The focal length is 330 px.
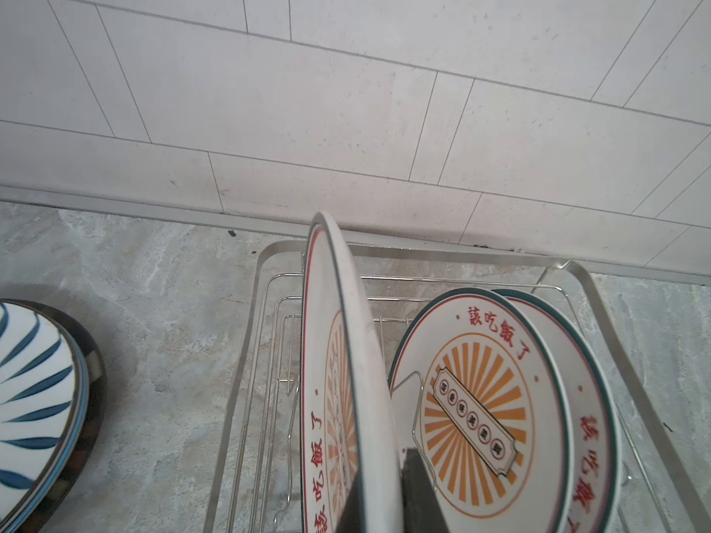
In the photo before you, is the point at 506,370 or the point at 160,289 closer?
the point at 506,370

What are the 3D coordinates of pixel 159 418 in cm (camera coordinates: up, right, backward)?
(-12.6, -17.2, -30.5)

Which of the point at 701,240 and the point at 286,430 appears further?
the point at 701,240

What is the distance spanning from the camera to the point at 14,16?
318mm

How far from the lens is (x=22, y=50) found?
0.338m

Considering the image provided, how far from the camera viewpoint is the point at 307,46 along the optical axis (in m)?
0.315

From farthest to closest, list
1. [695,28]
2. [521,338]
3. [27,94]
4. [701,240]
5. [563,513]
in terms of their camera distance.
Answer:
[701,240] → [27,94] → [695,28] → [521,338] → [563,513]

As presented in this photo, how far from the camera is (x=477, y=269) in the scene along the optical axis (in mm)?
437

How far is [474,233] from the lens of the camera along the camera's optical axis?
18.63 inches

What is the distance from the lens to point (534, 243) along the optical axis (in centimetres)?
48.1

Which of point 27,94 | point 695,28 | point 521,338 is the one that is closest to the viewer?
point 521,338

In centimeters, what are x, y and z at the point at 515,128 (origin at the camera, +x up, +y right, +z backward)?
(13.9, 17.6, -35.5)

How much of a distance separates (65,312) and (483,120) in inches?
18.18

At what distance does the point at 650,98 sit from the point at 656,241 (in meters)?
0.240

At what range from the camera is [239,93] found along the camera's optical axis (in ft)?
1.155

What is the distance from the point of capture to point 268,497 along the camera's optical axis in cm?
27.7

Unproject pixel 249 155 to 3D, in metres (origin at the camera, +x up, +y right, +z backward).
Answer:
(0.120, -0.122, -0.406)

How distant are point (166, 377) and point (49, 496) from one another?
0.339 ft

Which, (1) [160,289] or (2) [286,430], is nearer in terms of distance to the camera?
(2) [286,430]

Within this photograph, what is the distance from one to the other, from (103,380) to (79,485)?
74 mm

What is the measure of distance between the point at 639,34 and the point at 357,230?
348 millimetres

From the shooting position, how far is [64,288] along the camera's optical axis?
368 mm

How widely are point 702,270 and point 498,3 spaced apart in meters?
0.540
